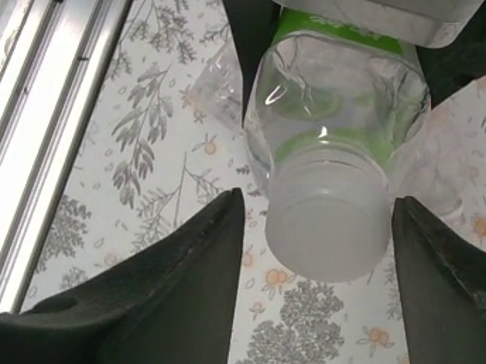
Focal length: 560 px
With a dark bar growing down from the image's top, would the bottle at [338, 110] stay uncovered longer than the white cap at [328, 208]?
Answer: No.
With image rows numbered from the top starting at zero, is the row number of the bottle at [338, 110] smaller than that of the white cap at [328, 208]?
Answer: Yes.
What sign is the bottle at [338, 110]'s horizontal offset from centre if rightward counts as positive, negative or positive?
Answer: Positive.
